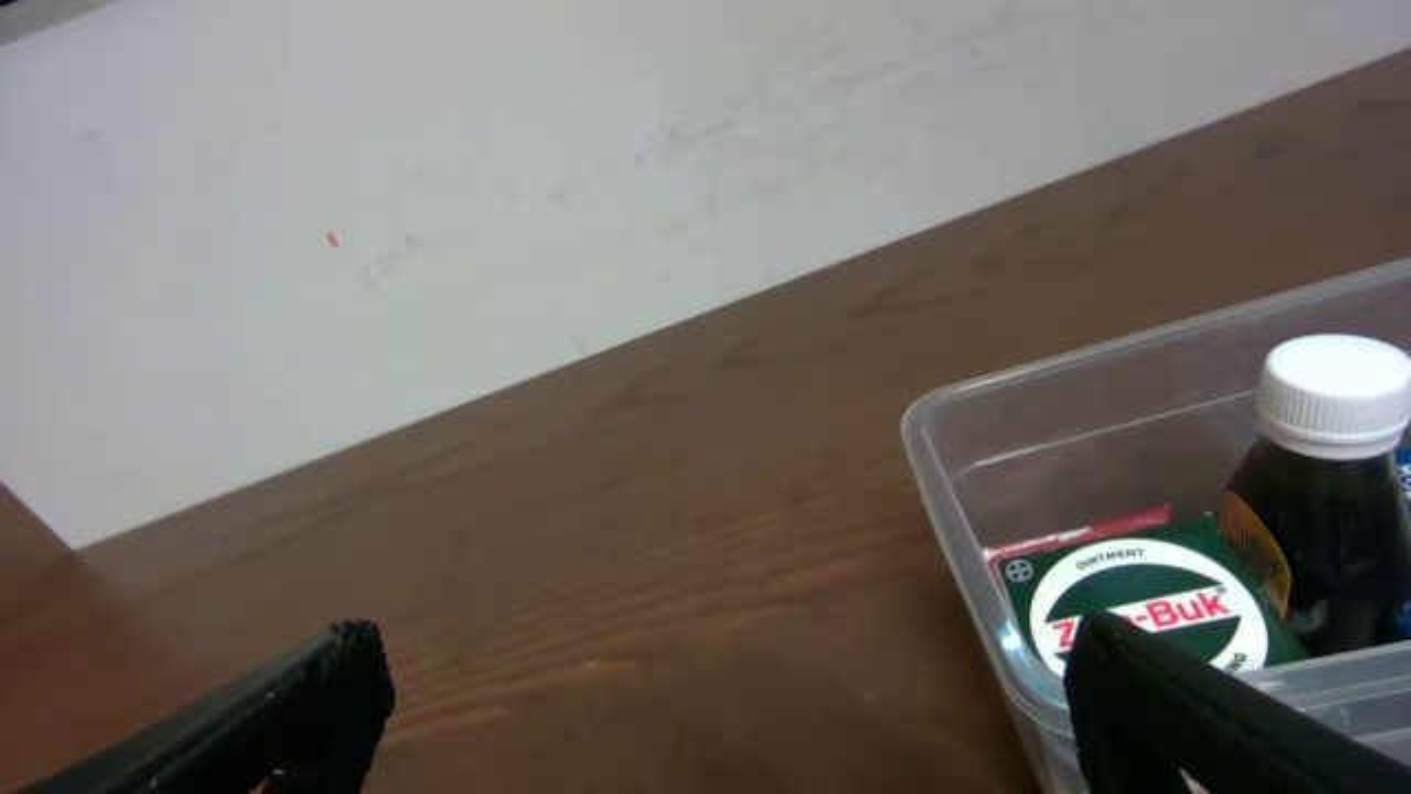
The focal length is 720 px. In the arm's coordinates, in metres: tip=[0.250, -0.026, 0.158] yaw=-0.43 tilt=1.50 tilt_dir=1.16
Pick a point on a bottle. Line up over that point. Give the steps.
Bottle: pixel (1315, 521)
Where the gripper would land: below the image
Offset right in the image ~ 0.141 m
Offset up in the image ~ 0.080 m
Image right, in the arm's axes = (cos(yaw), sin(yaw)) = (cos(-0.43), sin(-0.43)) = (0.909, -0.417)
Image up, in the arm's axes = (-sin(yaw), cos(yaw)) = (0.417, 0.909)
Move = offset right * image right + offset up * image up = 0.141 * (0.909, -0.417) + 0.080 * (0.417, 0.909) = (0.162, 0.014) m
Target = tip + move = (0.250, -0.026) + (0.162, 0.014) = (0.412, -0.012) m
Distance to move = sqrt(0.162**2 + 0.014**2) = 0.163 m
Lined up already (within 0.02 m)? 0.163 >= 0.02, so no
